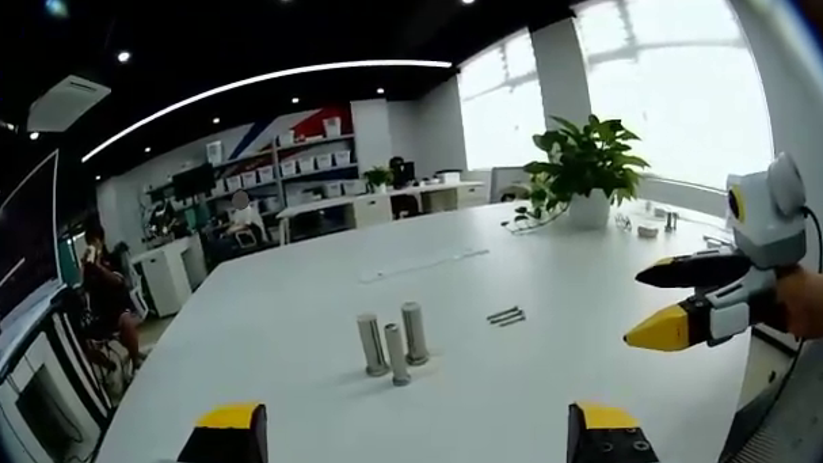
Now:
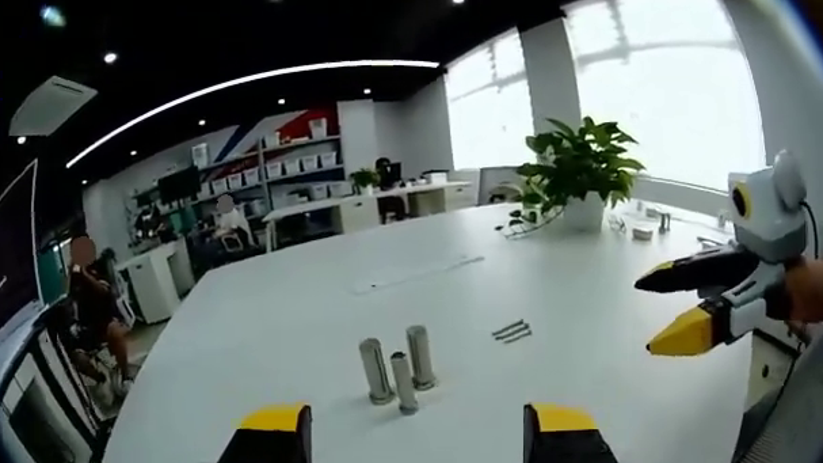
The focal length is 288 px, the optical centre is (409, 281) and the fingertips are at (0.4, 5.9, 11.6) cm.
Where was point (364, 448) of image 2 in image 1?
[356, 417]
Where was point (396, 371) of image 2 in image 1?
[390, 345]
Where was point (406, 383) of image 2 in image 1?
[399, 357]
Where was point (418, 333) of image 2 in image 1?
[412, 311]
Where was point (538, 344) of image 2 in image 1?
[533, 329]
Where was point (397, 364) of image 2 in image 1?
[390, 337]
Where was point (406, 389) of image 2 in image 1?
[398, 362]
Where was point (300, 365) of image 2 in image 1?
[303, 345]
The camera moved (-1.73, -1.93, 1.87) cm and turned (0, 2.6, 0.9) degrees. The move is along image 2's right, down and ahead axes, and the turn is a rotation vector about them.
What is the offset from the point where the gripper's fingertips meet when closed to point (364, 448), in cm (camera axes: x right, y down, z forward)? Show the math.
In image 1: (356, 417)
Lens distortion: too large to triangulate
Estimated depth ≈ 21.3 cm
Right of the camera ≈ -3.9 cm
Down from the camera ≈ 14.2 cm
Offset = (right, down, depth) − fingertips = (-3.9, 14.2, 21.3) − (0.4, 5.9, 11.6) = (-4.3, 8.3, 9.7) cm
If I closed now, would that point be between the fingertips? no
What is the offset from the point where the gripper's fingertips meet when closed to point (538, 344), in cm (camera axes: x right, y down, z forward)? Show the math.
In image 1: (533, 329)
Lens distortion: too large to triangulate
Estimated depth ≈ 31.7 cm
Right of the camera ≈ 15.6 cm
Down from the camera ≈ 7.6 cm
Offset = (right, down, depth) − fingertips = (15.6, 7.6, 31.7) − (0.4, 5.9, 11.6) = (15.2, 1.7, 20.1) cm
If I closed now, would that point be between the fingertips? no
